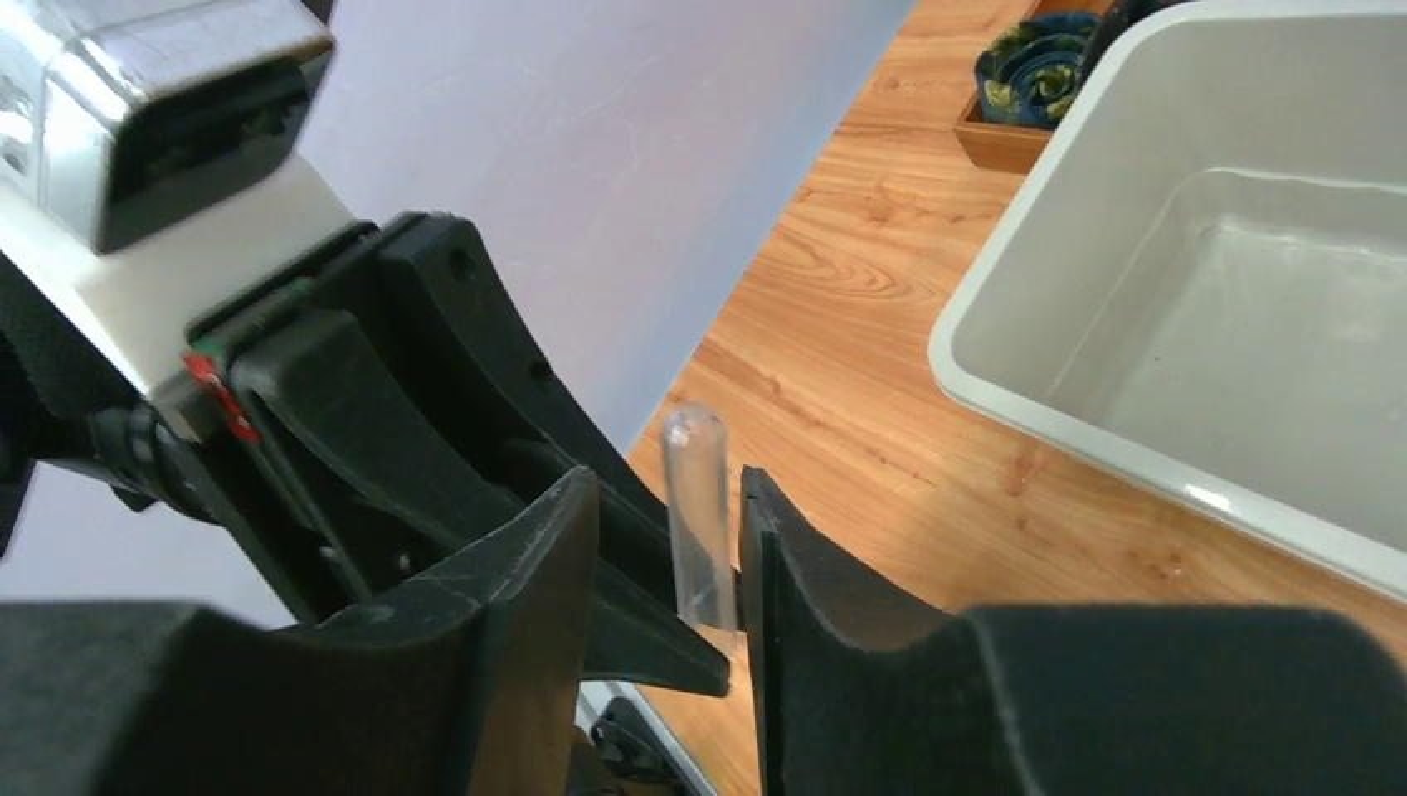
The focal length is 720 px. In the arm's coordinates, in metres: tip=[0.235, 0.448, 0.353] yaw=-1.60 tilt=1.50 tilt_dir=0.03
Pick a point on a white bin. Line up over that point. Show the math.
White bin: pixel (1170, 327)
Going straight down, the gripper lands at: (1093, 722)
Offset right in the image ≈ 0.103 m
Offset up in the image ≈ 0.198 m
Image right, in the arm's axes = (cos(yaw), sin(yaw)) = (cos(-1.60), sin(-1.60)) = (-0.029, -1.000)
Image up, in the arm's axes = (-sin(yaw), cos(yaw)) = (1.000, -0.029)
Move = offset right * image right + offset up * image up = 0.103 * (-0.029, -1.000) + 0.198 * (1.000, -0.029) = (0.195, -0.109) m
New position = tip + move = (0.235, 0.448) + (0.195, -0.109) = (0.430, 0.339) m
Distance to move = sqrt(0.195^2 + (-0.109)^2) = 0.223 m
Already lined up (within 0.02 m)? 0.223 >= 0.02, so no
